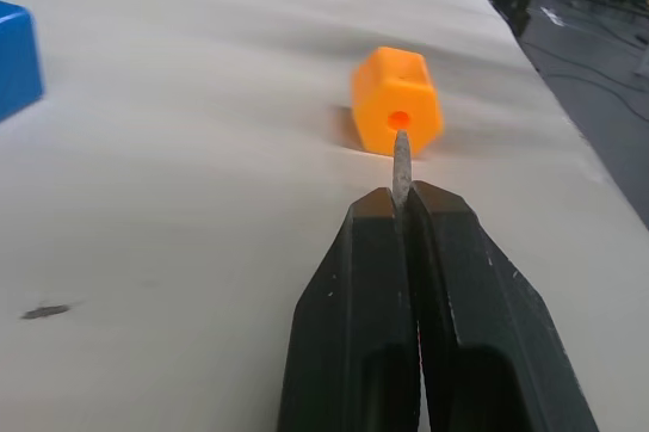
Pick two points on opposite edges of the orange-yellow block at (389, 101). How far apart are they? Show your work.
Actual size ≈ 3.0 cm
Opposite edges: (350, 103), (437, 99)
Apparent size = √((437 - 350)² + (103 - 99)²) = 87 px
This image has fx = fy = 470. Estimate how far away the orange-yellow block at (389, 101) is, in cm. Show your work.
Distance from the camera = focal length × actual size / apparent size = 470 × 3.0 / 87 = 16.2 cm
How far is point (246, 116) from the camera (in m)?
0.165
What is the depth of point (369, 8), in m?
0.308
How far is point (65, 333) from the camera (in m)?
0.088
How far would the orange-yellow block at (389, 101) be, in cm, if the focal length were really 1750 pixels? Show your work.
Distance from the camera = focal length × actual size / apparent size = 1750 × 3.0 / 87 = 60.3 cm
